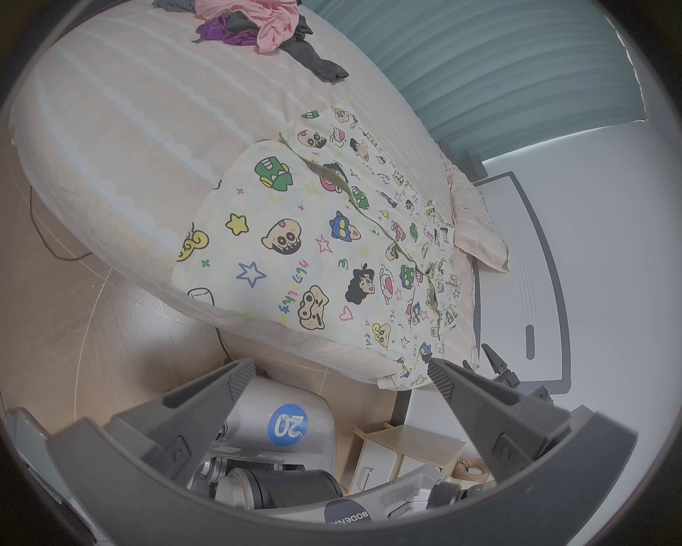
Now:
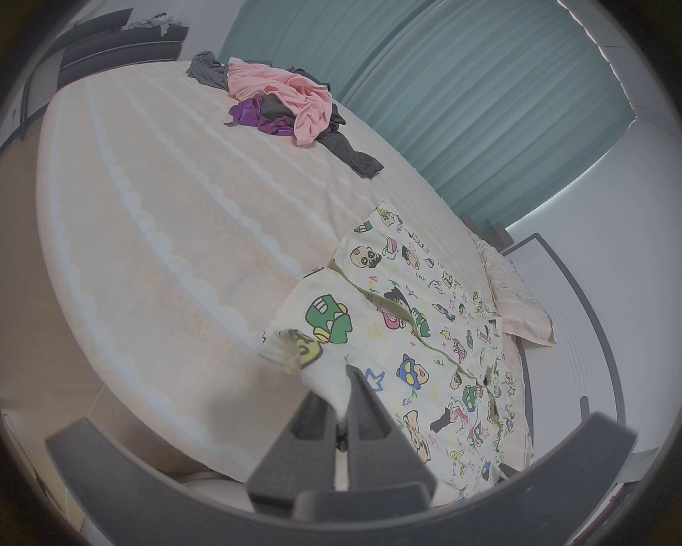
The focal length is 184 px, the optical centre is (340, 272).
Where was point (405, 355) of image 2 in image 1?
[338, 212]
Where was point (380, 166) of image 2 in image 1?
[345, 74]
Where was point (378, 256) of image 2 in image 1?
[323, 139]
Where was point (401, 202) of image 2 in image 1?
[363, 107]
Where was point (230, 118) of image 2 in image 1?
[197, 36]
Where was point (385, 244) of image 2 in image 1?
[332, 132]
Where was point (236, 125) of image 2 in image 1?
[202, 41]
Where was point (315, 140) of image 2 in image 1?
[279, 48]
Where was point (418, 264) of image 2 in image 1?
[367, 157]
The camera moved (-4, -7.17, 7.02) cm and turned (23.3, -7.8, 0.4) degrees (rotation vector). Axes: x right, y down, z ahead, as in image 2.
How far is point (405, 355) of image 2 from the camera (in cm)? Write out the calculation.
In image 1: (338, 212)
Lens distortion: too large to triangulate
Depth ≈ 19.3 cm
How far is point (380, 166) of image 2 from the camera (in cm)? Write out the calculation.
In image 1: (345, 74)
Lens distortion: too large to triangulate
Depth ≈ 46.1 cm
